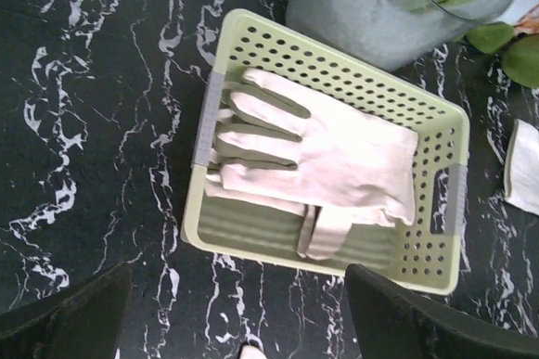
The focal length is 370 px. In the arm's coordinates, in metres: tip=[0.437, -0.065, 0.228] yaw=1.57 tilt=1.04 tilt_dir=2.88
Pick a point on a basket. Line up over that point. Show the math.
Basket: at (418, 255)
Where the gripper would land: (149, 269)
Gap right in the image: about 0.294 m
Gap up in the image: about 0.016 m
Image right, in the arm's axes = (cos(yaw), sin(yaw)) = (cos(1.57), sin(1.57)) = (0.001, 1.000)
Image up, in the arm's axes = (-sin(yaw), cos(yaw)) = (-1.000, 0.001)
Move = gap right * image right + gap up * image up = 0.294 * (0.001, 1.000) + 0.016 * (-1.000, 0.001) = (-0.016, 0.294) m
Target = tip + move = (0.437, -0.065) + (-0.016, 0.294) = (0.421, 0.229) m
Distance to move = sqrt((-0.016)^2 + 0.294^2) = 0.294 m
Lined up before the move (within 0.02 m)? 0.294 >= 0.02, so no
